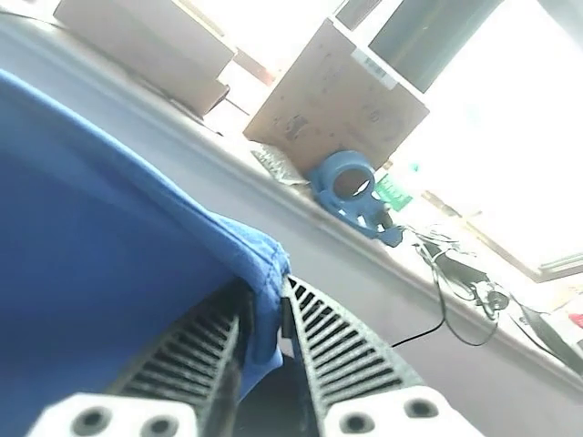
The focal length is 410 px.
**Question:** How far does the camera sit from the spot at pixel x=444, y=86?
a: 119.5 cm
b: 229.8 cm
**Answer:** a

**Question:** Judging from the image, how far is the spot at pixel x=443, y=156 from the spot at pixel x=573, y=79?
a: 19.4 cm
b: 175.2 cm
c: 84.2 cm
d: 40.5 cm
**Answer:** d

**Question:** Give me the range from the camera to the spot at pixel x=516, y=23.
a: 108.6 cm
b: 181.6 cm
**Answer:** a

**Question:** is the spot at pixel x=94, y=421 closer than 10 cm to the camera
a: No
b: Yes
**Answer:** b

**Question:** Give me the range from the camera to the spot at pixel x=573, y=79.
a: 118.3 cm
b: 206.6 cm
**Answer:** a

